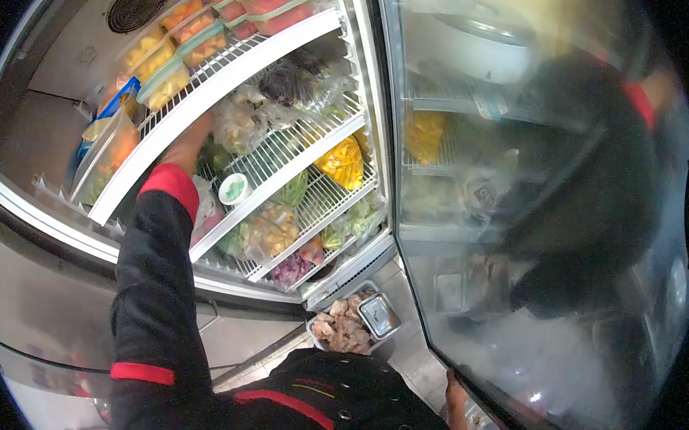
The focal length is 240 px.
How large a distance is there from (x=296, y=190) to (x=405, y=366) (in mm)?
1229

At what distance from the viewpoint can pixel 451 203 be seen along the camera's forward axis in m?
1.208

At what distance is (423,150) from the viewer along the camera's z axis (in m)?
0.766

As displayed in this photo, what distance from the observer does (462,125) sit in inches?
38.09

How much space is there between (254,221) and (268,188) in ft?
0.952

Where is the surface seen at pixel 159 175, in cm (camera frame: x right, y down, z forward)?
(-28.0, -6.0, 28.3)

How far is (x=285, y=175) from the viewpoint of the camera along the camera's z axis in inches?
19.91

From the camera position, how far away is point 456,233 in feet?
4.152

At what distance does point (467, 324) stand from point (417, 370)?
0.427m

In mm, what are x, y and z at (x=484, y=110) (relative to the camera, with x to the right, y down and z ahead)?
(635, -470, 884)

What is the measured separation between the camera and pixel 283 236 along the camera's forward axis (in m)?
0.735

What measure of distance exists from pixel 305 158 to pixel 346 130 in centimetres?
11.0

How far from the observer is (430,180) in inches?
39.78

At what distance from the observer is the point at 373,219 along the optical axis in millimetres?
984

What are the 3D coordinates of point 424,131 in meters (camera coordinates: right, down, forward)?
(0.270, -0.281, 0.750)

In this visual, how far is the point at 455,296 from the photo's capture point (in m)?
1.316

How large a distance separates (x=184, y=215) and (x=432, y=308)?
139.4 cm
